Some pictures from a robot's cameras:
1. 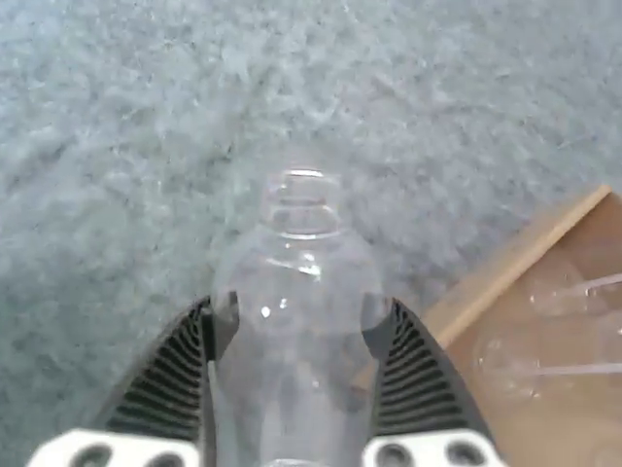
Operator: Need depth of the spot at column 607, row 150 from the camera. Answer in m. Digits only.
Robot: 0.285
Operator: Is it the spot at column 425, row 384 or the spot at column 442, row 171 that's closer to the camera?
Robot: spot at column 425, row 384
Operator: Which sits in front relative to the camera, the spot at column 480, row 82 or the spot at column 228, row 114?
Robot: spot at column 228, row 114
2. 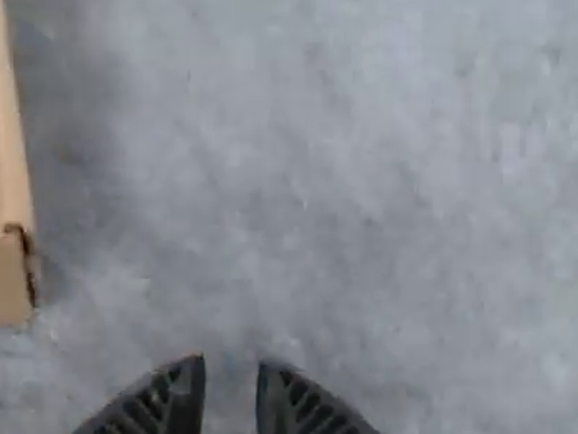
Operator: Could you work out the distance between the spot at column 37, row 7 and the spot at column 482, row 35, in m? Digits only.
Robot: 0.152
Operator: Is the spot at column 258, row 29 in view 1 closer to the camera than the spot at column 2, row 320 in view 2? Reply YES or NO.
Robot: NO
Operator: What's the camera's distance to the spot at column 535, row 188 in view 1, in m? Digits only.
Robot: 0.263
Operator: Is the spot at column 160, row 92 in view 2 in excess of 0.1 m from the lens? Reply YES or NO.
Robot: YES
